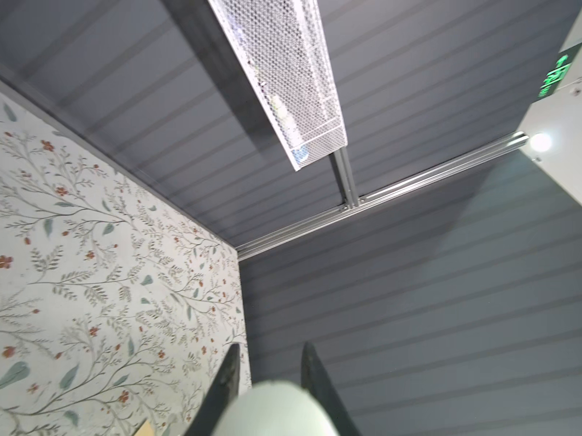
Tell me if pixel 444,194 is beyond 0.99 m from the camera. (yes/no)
no
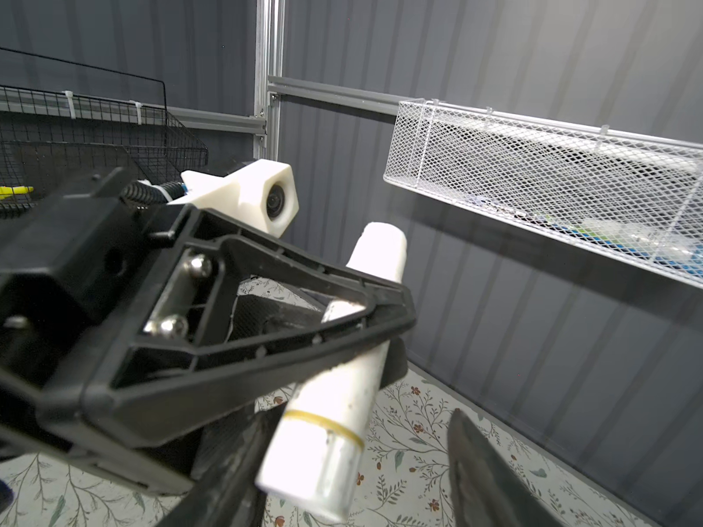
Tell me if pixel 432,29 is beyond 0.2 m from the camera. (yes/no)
yes
